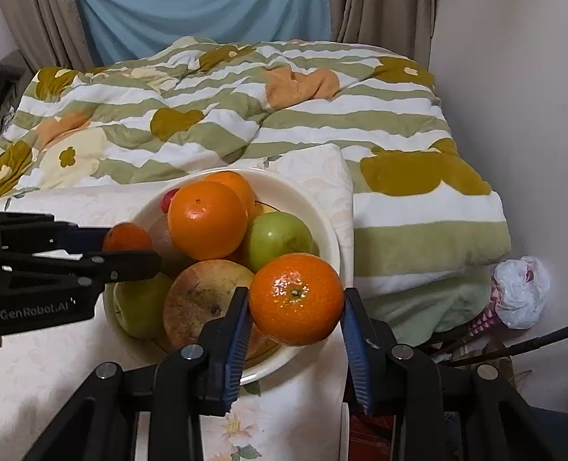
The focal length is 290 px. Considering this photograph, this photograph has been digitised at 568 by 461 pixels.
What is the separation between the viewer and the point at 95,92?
753 mm

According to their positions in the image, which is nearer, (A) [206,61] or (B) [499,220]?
(B) [499,220]

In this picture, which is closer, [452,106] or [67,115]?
[67,115]

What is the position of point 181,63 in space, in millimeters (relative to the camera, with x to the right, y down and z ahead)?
(-394, -625, 922)

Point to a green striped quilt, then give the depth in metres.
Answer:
(246, 113), 0.663 metres

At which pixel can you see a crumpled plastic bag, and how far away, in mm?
(520, 291), 448 mm

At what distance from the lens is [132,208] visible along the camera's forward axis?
308 millimetres

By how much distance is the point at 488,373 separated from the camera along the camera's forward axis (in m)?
0.060

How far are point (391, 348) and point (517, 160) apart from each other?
0.736 metres

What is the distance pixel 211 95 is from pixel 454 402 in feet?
2.945

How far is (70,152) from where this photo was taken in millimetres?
667

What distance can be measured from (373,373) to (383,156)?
1.548ft

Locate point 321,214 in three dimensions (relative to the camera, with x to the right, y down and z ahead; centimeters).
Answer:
(3.0, -1.3, 23.4)

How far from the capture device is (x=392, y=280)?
0.406 metres

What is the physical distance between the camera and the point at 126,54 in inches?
48.77

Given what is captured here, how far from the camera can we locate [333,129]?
0.649 m

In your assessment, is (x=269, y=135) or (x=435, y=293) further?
(x=269, y=135)

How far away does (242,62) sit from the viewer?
88.7 cm

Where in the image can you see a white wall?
(555,89)

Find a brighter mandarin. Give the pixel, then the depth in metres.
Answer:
(296,298), 0.102 metres

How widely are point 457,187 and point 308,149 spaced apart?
0.246 meters
